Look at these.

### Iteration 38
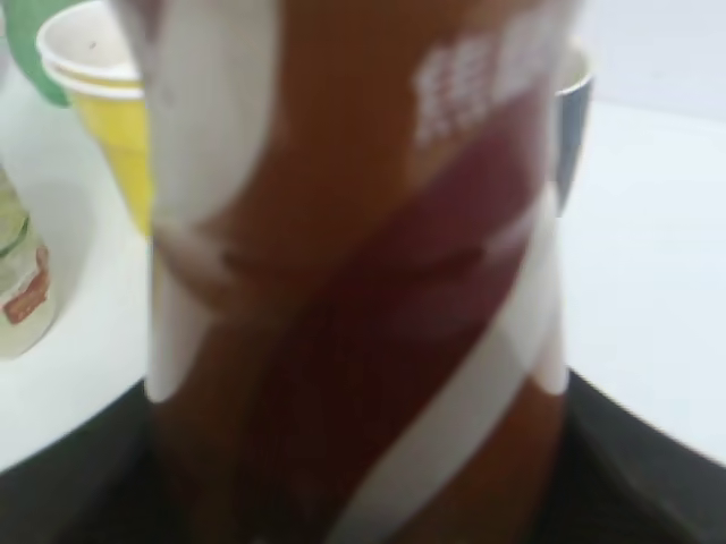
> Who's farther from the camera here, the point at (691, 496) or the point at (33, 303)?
The point at (33, 303)

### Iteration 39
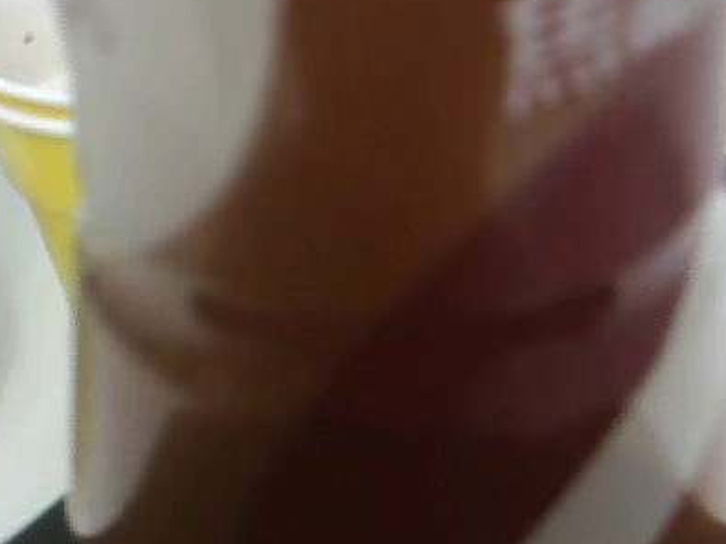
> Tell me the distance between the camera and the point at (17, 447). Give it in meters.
0.212 meters

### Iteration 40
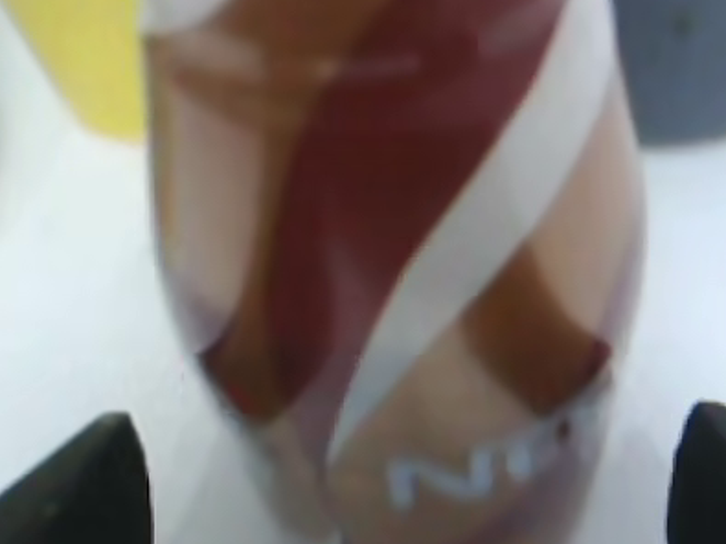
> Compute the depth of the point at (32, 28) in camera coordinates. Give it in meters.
0.193 meters
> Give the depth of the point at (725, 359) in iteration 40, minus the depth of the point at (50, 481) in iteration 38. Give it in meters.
0.096 meters
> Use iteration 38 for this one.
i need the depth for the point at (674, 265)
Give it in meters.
0.238 meters
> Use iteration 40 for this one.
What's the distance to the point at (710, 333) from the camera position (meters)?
0.167 meters
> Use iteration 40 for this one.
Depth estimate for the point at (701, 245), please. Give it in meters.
0.179 meters
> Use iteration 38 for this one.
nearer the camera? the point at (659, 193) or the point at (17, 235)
The point at (17, 235)
